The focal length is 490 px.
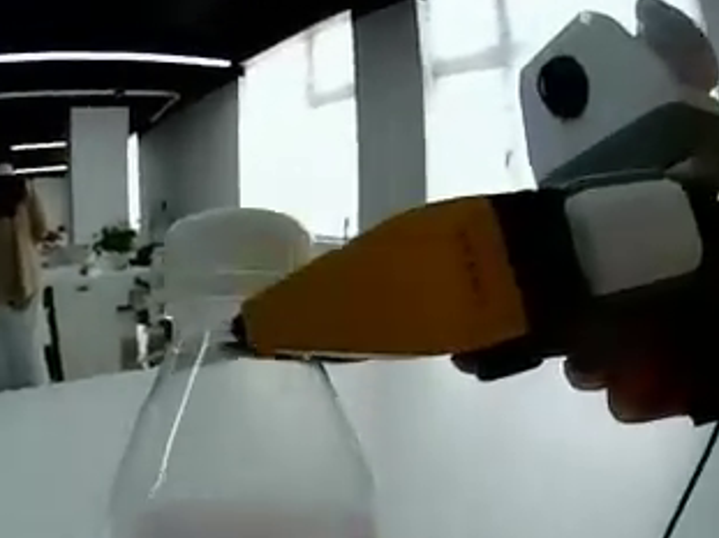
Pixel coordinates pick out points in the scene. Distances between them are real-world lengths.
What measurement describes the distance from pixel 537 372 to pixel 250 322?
1.108m

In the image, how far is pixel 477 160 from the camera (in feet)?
9.017

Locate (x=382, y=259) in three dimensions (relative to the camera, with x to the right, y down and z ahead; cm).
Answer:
(0.4, -0.2, 8.2)

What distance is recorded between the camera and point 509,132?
2569 mm

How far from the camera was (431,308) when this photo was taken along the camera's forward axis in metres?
0.082

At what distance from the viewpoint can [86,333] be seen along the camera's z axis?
2786 millimetres

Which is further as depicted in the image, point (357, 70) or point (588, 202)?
point (357, 70)

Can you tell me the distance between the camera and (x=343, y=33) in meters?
3.501

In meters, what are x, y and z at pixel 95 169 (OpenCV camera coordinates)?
(-3.071, -1.312, 5.206)

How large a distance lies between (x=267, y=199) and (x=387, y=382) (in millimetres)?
3614

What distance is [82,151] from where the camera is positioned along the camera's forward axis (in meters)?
5.087

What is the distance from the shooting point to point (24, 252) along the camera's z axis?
2129 millimetres

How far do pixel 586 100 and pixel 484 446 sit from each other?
25.53 inches

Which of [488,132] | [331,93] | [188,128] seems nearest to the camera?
[488,132]

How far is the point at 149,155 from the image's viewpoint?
6.073m

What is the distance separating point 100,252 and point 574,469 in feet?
11.716

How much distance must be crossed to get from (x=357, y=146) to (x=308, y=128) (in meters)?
0.660

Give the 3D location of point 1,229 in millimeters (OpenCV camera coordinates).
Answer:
(-1802, -281, 2025)

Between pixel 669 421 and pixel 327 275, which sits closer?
pixel 327 275

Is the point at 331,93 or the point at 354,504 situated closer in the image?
the point at 354,504

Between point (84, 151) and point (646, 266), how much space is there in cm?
618.1

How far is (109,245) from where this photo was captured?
11.075ft

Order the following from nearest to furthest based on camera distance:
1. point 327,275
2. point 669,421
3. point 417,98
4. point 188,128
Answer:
point 327,275, point 669,421, point 417,98, point 188,128
